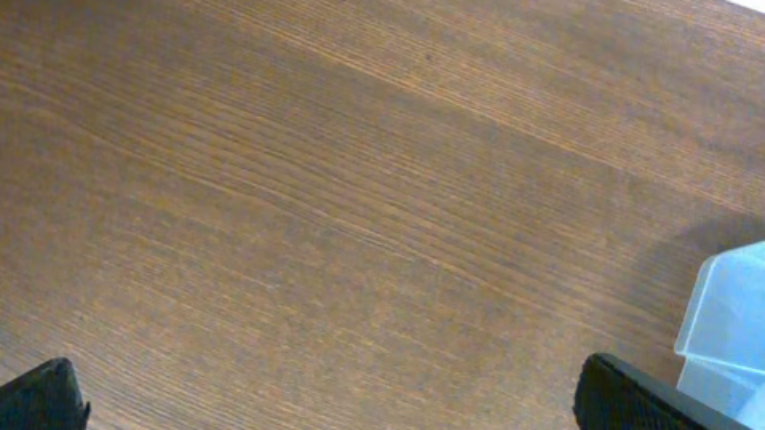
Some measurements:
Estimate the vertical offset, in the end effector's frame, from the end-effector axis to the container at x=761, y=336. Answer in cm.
down by 13.5

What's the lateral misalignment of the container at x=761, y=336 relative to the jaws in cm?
right by 25.4

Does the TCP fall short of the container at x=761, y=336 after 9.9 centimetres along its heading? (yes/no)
yes

